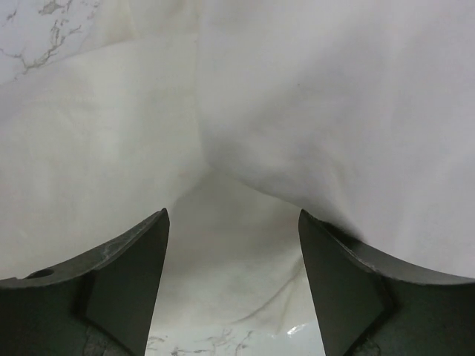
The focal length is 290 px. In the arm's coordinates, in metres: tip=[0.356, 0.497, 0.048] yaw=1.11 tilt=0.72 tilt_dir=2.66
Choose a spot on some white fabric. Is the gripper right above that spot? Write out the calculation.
White fabric: pixel (337, 104)
Where the gripper would land: (231, 206)
Offset right in the image ≈ 0.058 m
Offset up in the image ≈ 0.060 m
Image right, in the arm's axes = (cos(yaw), sin(yaw)) = (cos(1.11), sin(1.11)) = (0.445, 0.896)
Image up, in the arm's axes = (-sin(yaw), cos(yaw)) = (-0.896, 0.445)
Move = offset right * image right + offset up * image up = 0.058 * (0.445, 0.896) + 0.060 * (-0.896, 0.445) = (-0.028, 0.079) m
New position = tip + move = (0.356, 0.497) + (-0.028, 0.079) = (0.328, 0.576) m
Distance to move = sqrt((-0.028)^2 + 0.079^2) = 0.084 m
Lined up (within 0.02 m)? 0.084 >= 0.02, so no
